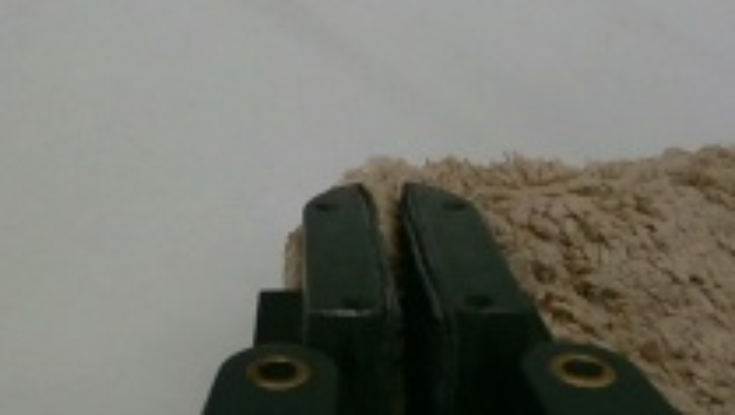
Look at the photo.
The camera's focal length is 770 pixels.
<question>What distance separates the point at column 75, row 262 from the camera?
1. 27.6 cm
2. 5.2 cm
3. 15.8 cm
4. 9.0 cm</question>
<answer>3</answer>
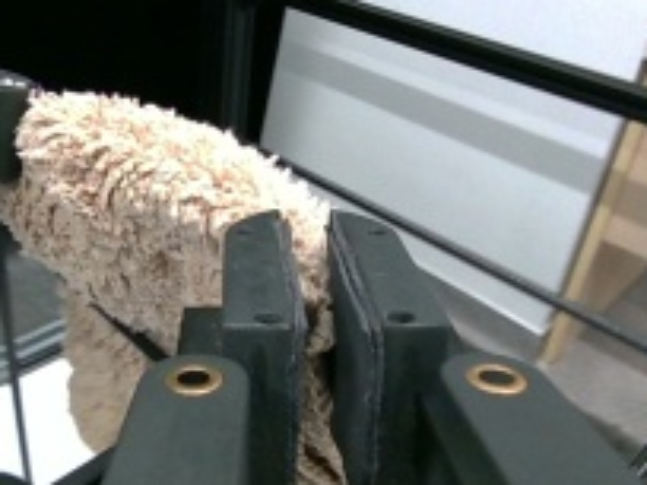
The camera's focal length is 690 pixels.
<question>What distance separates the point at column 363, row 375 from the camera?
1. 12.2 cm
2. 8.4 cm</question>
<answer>2</answer>
